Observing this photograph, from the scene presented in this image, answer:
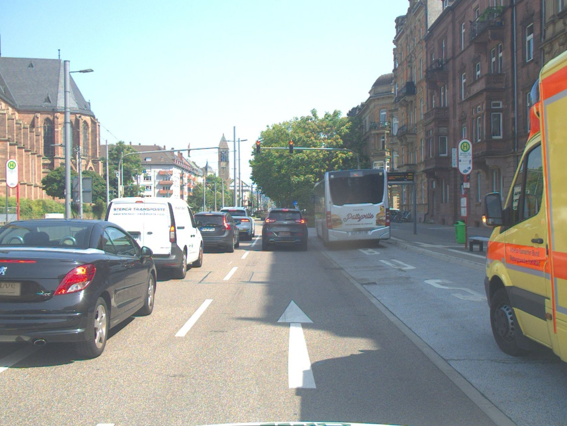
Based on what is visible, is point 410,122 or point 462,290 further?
point 410,122

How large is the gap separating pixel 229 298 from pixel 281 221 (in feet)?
40.1

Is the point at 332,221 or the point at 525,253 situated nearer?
the point at 525,253

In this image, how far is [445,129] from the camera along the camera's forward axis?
146ft

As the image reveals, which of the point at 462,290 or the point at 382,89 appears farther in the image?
the point at 382,89

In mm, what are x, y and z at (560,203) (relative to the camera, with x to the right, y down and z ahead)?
(2207, -74, 4596)

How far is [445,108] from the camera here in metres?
44.2

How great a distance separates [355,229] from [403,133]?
35362 millimetres

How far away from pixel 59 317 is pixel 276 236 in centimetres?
1684

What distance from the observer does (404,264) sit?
15701 mm

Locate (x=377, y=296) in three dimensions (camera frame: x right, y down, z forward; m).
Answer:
(1.74, 1.46, 10.57)

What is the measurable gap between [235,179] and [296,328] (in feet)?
177

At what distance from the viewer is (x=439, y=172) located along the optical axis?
44.3 m

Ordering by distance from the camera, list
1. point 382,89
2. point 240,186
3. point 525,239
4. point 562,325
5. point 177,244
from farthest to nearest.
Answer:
point 382,89 → point 240,186 → point 177,244 → point 525,239 → point 562,325

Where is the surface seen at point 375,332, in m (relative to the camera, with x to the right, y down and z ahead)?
(1.19, 1.47, 7.44)

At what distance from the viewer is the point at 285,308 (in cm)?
911

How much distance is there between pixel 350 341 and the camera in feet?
23.2

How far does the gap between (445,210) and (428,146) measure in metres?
5.20

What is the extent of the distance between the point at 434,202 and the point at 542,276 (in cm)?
4697

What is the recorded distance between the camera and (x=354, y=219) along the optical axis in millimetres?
22558

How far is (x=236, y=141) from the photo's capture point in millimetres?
61125

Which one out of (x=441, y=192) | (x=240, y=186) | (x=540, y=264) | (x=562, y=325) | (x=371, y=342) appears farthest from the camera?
(x=240, y=186)

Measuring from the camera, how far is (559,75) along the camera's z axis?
4.47 meters
